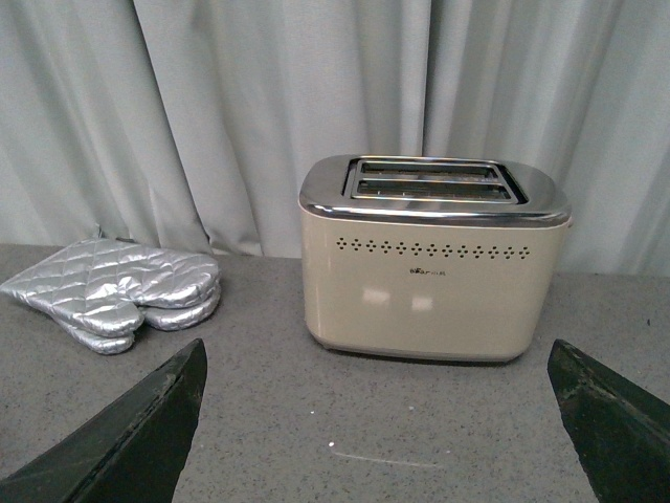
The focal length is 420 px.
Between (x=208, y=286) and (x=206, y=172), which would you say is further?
(x=206, y=172)

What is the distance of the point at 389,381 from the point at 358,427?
0.214 feet

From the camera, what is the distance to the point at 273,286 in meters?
0.586

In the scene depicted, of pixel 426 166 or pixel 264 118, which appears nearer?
pixel 426 166

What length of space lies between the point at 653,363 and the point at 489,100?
0.371 m

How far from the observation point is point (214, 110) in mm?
534

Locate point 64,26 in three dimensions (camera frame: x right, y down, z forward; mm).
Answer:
(-328, -277, 498)

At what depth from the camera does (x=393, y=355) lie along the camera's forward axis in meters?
0.453

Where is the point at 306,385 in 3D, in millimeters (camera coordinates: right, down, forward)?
(-31, 134, 433)

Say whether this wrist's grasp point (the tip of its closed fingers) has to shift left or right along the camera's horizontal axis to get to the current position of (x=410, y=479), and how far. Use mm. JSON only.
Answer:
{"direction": "right", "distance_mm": 55}

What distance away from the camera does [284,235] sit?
660 mm

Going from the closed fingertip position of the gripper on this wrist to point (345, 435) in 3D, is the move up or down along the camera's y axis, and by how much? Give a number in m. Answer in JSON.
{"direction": "down", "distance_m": 0.142}

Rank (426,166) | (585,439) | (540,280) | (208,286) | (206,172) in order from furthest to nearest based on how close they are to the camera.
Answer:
(206,172)
(208,286)
(426,166)
(540,280)
(585,439)

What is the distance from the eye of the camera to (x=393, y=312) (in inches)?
16.36

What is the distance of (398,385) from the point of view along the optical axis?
0.432 metres

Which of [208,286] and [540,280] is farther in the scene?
[208,286]

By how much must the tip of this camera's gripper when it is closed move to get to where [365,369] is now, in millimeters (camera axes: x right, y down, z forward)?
(25, 100, 351)

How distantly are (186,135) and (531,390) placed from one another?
50.1 centimetres

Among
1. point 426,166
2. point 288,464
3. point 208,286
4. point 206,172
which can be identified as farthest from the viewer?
point 206,172

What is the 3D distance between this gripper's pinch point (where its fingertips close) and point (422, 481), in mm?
301

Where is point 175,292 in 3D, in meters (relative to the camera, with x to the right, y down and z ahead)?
(-0.194, 0.044, 0.503)

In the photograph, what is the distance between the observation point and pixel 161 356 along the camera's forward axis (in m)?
0.472

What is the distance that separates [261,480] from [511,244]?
292mm

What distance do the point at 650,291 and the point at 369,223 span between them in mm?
463

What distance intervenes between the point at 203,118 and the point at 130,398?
0.513 meters

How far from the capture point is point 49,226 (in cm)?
66.6

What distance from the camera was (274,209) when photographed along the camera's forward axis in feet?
2.102
